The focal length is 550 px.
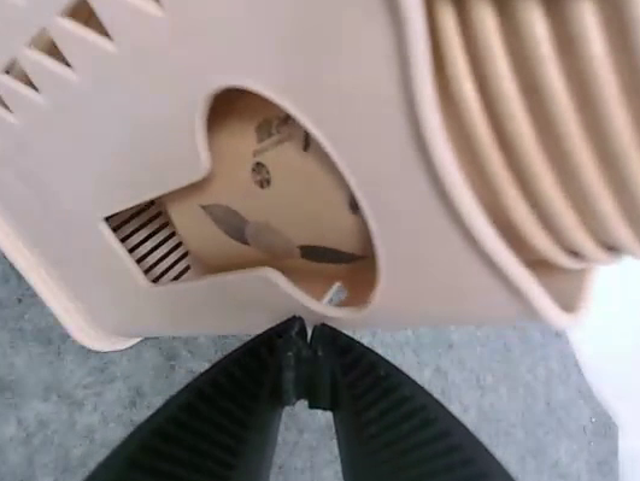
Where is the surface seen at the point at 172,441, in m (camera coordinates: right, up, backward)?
(-0.024, -0.033, -0.090)

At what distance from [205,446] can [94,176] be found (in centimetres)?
8.6

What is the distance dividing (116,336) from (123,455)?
128 mm

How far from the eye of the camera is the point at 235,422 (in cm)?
9.7

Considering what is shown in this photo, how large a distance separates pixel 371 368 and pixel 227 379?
29 mm

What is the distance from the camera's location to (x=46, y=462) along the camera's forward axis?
185 millimetres

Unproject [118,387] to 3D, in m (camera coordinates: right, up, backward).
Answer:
(-0.074, -0.054, -0.206)

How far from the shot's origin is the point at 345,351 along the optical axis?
4.56 inches

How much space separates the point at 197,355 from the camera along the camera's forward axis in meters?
0.231

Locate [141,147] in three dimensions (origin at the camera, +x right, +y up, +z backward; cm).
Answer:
(-4.2, 2.2, -13.2)

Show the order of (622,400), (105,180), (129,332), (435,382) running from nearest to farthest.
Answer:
(105,180) < (129,332) < (435,382) < (622,400)

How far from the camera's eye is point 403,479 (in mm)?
85

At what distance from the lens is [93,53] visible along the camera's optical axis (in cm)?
11.8

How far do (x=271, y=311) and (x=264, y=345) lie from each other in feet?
0.115

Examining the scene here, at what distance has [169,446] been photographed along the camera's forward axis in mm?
89

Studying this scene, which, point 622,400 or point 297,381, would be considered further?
point 622,400

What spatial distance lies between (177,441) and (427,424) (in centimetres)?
4.2

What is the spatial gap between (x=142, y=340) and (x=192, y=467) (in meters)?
0.139

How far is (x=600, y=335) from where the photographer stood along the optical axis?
0.506 meters

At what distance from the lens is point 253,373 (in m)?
0.110

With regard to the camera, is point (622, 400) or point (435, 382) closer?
point (435, 382)

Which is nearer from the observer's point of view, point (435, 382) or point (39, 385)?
point (39, 385)

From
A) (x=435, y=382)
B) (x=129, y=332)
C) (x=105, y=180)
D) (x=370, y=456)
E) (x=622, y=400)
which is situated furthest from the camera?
(x=622, y=400)
